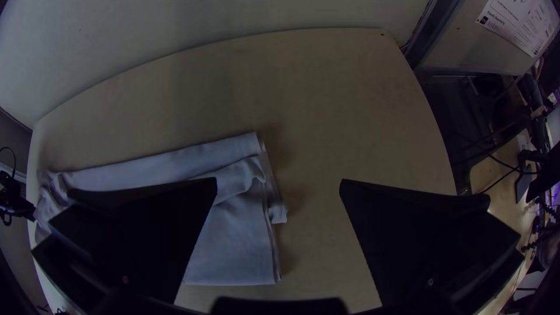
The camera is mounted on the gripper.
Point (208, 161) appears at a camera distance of 25.6cm.
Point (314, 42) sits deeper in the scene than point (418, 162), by 5.8cm.
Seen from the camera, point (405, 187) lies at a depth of 24.4cm.
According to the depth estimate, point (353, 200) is 9.3cm from the camera.
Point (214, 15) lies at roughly 27.1cm from the camera.
